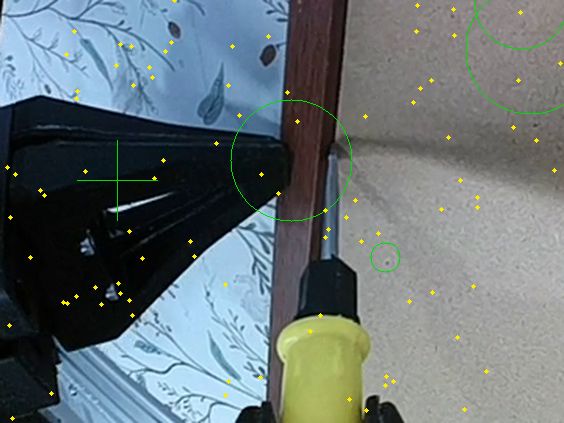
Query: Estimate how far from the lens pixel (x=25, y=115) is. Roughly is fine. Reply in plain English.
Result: The picture puts pixel (x=25, y=115) at a depth of 14 cm.
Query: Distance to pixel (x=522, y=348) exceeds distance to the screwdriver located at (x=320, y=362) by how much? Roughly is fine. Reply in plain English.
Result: The distance from the camera to pixel (x=522, y=348) exceeds that to the screwdriver located at (x=320, y=362) by 4 cm.
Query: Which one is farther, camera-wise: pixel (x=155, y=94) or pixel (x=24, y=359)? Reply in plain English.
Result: Checking pixel (x=155, y=94) against pixel (x=24, y=359), the farther from the camera turns out to be pixel (x=155, y=94).
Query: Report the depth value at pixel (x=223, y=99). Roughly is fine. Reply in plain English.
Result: The depth of pixel (x=223, y=99) is 19 cm.
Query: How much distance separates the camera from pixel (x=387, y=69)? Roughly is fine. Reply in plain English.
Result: The picture puts pixel (x=387, y=69) at a depth of 14 cm.
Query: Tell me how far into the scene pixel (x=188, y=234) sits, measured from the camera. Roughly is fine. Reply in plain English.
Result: Pixel (x=188, y=234) sits 16 cm from the camera.
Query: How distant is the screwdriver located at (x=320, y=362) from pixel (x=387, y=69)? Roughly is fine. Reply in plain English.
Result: A string stretched from pixel (x=387, y=69) to the screwdriver located at (x=320, y=362) would measure 8 cm.
